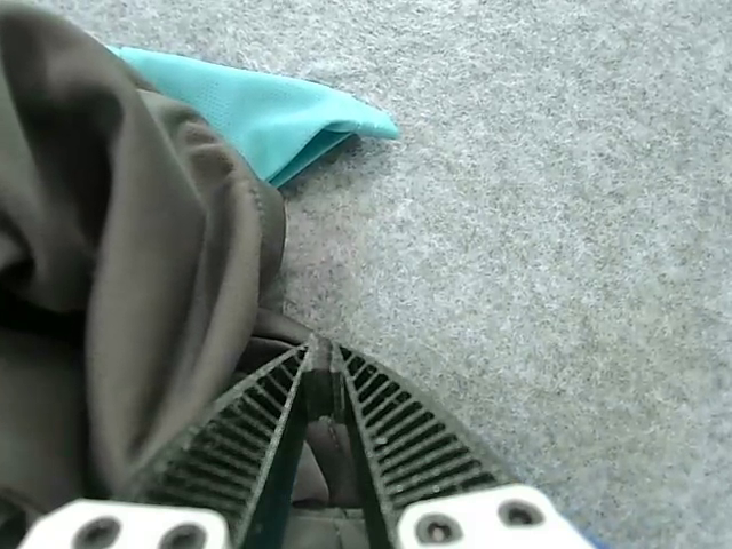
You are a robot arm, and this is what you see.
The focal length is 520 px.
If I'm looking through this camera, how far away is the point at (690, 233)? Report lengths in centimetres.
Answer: 19.9 centimetres
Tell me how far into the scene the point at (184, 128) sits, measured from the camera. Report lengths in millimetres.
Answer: 147 millimetres
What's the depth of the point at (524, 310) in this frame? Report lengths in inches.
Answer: 7.2 inches
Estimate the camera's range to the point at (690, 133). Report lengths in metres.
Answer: 0.213 metres
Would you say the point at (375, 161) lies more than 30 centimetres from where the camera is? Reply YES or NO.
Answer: NO
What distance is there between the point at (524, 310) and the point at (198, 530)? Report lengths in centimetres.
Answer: 14.1 centimetres
